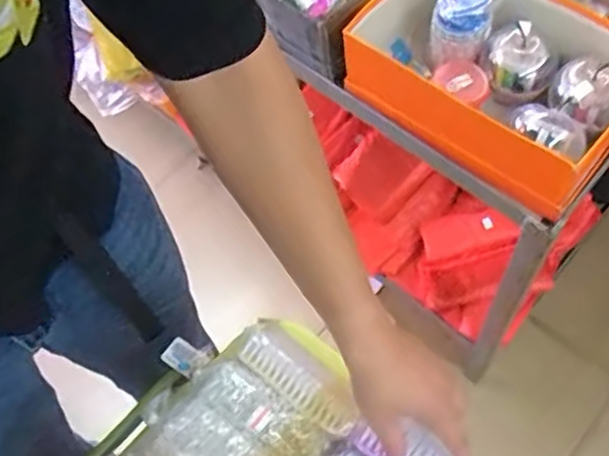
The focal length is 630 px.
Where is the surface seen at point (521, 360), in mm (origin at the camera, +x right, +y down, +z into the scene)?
(514, 314, 1429)

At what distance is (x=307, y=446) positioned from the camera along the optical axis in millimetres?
588

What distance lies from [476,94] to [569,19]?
14.4 cm

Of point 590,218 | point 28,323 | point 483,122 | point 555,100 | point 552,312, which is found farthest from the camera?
point 552,312

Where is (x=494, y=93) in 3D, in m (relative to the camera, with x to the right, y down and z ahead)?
(0.239, -0.168, 0.775)

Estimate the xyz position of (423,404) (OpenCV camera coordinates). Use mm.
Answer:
(105, 154, 535)

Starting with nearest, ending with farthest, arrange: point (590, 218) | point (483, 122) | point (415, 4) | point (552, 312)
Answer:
point (483, 122), point (415, 4), point (590, 218), point (552, 312)

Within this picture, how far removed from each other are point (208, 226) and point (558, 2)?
1.198 m

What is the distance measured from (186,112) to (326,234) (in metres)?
0.132

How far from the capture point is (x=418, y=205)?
1.309m

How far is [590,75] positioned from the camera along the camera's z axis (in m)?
0.721

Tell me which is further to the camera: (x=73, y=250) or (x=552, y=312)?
(x=552, y=312)

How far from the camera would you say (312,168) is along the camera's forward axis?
1.557 feet

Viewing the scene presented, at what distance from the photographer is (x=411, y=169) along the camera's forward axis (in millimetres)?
1318

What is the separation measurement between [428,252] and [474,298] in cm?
13.8

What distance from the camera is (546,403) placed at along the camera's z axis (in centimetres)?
137.4

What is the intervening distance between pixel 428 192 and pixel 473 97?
22.27 inches

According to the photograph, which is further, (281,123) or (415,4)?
(415,4)

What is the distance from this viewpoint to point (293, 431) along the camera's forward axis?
586 millimetres

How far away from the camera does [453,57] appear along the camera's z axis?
31.03 inches

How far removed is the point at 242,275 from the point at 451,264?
0.752 meters

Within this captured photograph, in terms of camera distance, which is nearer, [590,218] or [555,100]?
[555,100]

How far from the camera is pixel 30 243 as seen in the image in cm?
53.0
